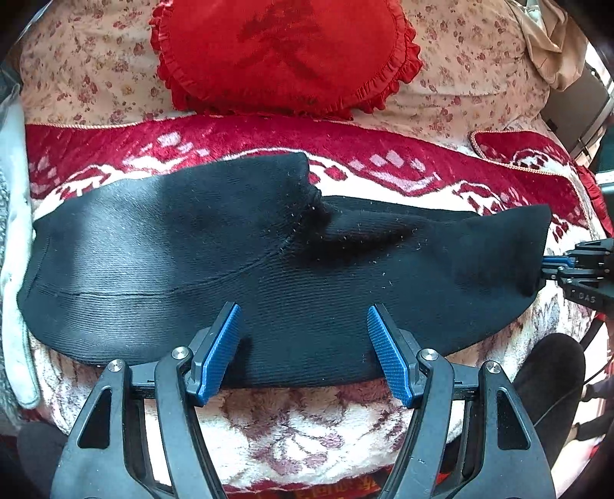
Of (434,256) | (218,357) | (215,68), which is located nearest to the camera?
(218,357)

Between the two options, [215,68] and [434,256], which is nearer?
[434,256]

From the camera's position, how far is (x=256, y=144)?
230 mm

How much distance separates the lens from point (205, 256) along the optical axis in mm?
145

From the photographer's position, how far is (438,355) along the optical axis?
0.071 m

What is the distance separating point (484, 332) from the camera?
0.465ft

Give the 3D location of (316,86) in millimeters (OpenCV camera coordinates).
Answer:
(17, -235, 278)

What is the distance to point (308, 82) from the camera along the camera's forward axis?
269 mm

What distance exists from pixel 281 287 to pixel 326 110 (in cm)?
30.2

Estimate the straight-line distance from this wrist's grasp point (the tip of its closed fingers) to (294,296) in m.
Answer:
0.016

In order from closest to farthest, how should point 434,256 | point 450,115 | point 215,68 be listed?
point 434,256 < point 215,68 < point 450,115

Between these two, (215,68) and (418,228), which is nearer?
(418,228)

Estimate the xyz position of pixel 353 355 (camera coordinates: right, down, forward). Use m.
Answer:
(0.029, 0.061, 0.129)

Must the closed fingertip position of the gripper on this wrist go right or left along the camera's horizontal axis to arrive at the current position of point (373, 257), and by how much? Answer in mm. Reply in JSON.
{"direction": "right", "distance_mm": 49}

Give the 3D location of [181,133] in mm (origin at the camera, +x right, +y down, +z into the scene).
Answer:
(-146, -142, 229)

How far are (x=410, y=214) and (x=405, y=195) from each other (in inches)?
1.73

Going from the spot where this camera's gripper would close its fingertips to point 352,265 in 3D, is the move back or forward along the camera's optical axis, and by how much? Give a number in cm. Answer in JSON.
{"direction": "forward", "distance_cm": 2.6}

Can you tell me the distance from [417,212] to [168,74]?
0.396 metres

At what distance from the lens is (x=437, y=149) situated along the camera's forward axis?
0.963 ft

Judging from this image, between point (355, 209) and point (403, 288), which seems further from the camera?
point (355, 209)

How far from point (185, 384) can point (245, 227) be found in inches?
4.29

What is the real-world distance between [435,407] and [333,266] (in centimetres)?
11.2

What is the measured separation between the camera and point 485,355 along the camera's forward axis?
16.1 cm

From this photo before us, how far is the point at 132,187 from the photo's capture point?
5.75 inches

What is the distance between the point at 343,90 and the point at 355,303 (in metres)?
0.311

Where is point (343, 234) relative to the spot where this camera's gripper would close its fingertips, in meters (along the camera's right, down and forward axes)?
(0.026, -0.046, 0.024)

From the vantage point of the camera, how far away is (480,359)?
15.9 cm
